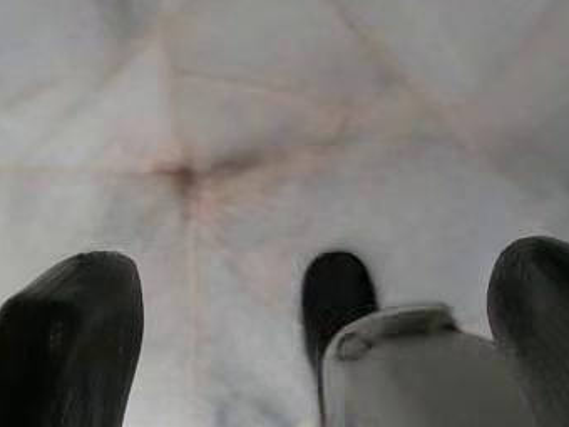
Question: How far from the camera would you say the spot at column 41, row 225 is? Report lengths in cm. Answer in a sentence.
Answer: In camera coordinates, the spot at column 41, row 225 has a depth of 66.4 centimeters.

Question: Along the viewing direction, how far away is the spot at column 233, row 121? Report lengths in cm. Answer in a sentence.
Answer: The z-distance from the camera to the spot at column 233, row 121 is 66.0 centimeters.

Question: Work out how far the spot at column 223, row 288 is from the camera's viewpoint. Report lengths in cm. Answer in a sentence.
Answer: In camera coordinates, the spot at column 223, row 288 has a depth of 65.3 centimeters.

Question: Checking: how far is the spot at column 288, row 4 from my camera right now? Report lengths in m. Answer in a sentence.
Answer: The distance between the lens and the spot at column 288, row 4 is 0.664 meters.

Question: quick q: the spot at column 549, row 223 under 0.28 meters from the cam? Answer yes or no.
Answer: no

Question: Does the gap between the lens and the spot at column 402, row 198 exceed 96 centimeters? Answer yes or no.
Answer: no

